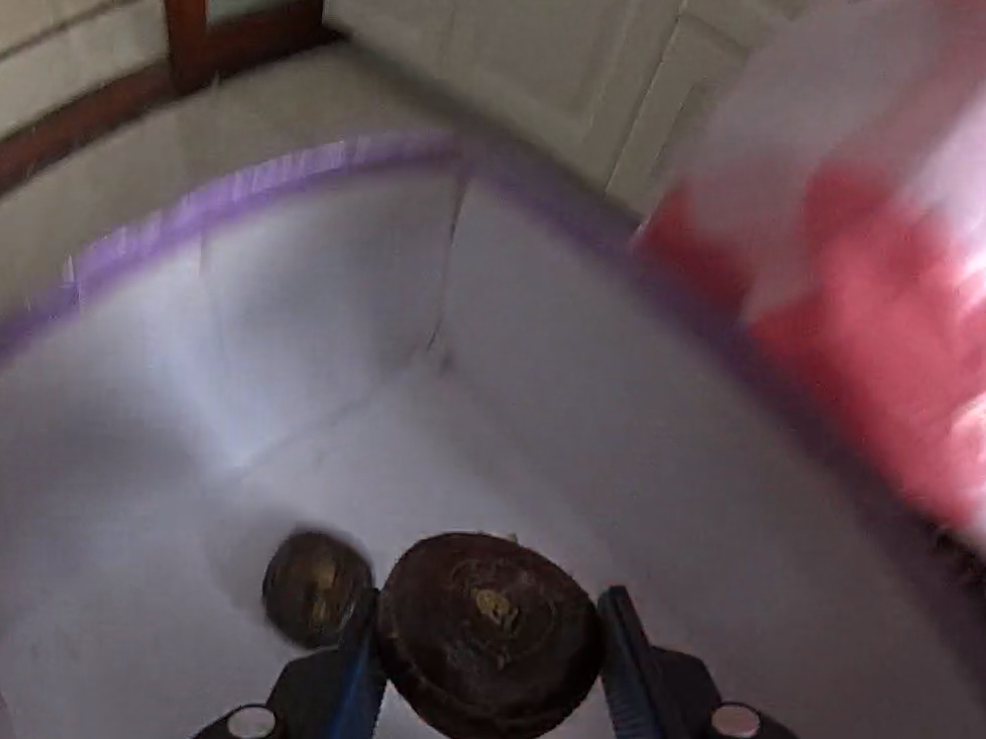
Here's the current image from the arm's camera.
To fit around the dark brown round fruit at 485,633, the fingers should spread 4.0 centimetres.
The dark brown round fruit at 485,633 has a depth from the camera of 10.1 centimetres.
